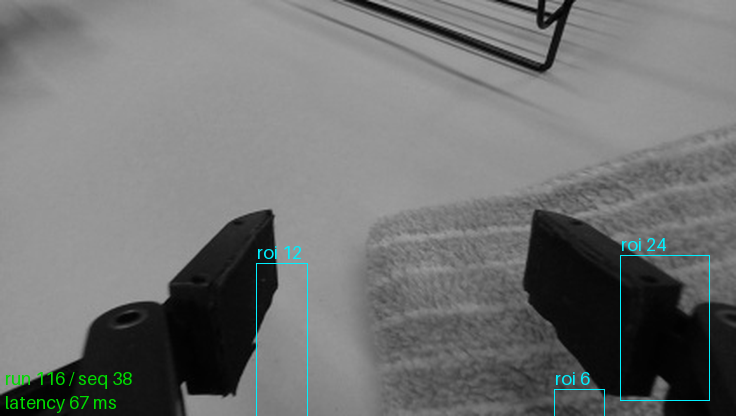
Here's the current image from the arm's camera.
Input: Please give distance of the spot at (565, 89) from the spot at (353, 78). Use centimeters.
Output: 11.7
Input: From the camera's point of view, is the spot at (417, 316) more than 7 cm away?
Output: Yep
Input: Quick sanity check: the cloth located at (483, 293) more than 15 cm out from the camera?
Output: Nope
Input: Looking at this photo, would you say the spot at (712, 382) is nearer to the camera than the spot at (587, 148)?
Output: Yep
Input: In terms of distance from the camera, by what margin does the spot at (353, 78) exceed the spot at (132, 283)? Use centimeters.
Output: 6.1
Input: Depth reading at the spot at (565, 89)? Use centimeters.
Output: 19.8
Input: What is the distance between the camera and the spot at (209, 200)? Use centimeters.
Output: 18.7
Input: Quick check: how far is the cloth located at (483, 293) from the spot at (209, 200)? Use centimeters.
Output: 13.8
